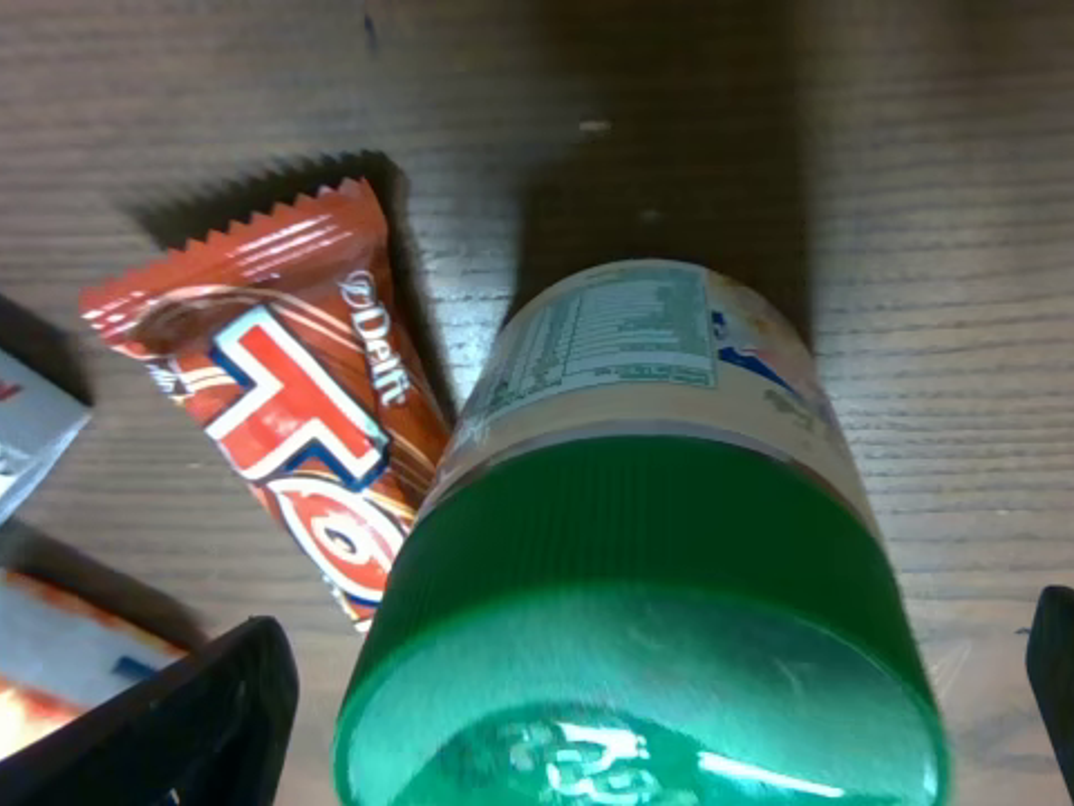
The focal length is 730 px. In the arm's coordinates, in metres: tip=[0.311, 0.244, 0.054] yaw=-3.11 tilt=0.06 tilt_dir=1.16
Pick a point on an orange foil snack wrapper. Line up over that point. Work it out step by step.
Orange foil snack wrapper: pixel (256, 321)
Going straight down, the gripper lands at: (653, 421)
Offset right in the image ≈ -0.066 m
Offset up in the image ≈ 0.030 m
Image right, in the arm's axes = (cos(yaw), sin(yaw)) = (cos(-3.11), sin(-3.11)) = (-1.000, -0.032)
Image up, in the arm's axes = (-sin(yaw), cos(yaw)) = (0.032, -1.000)
Move = offset right × image right + offset up × image up = -0.066 × (-1.000, -0.032) + 0.030 × (0.032, -1.000) = (0.067, -0.028) m
Goal = tip + move = (0.311, 0.244) + (0.067, -0.028) = (0.378, 0.216) m
Distance to move = √(0.067² + (-0.028)²) = 0.073 m
Already lined up (within 0.02 m)? 0.073 ≥ 0.02, so no
